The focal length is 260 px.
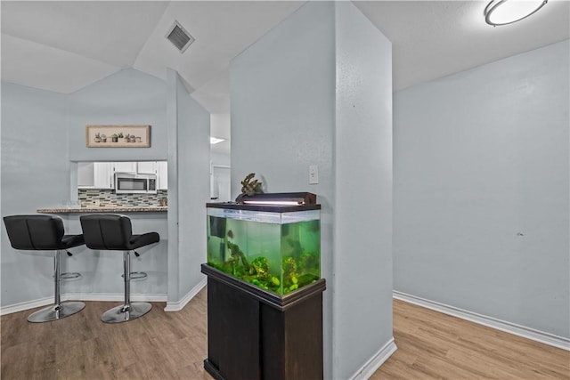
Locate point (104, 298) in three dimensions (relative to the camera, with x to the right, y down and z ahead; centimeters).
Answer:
(-207, 125, 294)

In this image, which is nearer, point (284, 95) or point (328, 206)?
point (328, 206)

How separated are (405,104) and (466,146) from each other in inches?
30.7

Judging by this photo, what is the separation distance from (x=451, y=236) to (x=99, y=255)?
3845mm

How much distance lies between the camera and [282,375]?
1289 mm

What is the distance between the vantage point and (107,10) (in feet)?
6.47

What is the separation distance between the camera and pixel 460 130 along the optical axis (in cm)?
249

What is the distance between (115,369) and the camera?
177 cm

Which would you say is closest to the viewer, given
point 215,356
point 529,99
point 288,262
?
point 288,262

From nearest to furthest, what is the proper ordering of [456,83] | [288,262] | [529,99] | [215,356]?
[288,262] → [215,356] → [529,99] → [456,83]

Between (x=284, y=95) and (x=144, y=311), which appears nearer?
(x=284, y=95)

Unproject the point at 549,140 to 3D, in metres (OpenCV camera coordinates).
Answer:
(2.12, -0.40, 2.05)

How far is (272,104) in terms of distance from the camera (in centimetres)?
188

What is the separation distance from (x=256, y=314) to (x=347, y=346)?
2.06ft

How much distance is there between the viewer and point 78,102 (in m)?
3.06

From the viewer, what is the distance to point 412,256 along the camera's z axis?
2.82m

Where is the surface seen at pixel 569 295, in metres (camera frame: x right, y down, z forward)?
(2.20, 0.81, 1.97)

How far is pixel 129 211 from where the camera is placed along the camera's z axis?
110 inches

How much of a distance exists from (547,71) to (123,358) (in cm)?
398

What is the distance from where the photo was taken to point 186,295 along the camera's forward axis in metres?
2.96

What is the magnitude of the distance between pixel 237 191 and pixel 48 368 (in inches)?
70.8

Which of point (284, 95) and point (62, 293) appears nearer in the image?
point (284, 95)

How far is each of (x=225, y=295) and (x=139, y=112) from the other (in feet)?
8.28
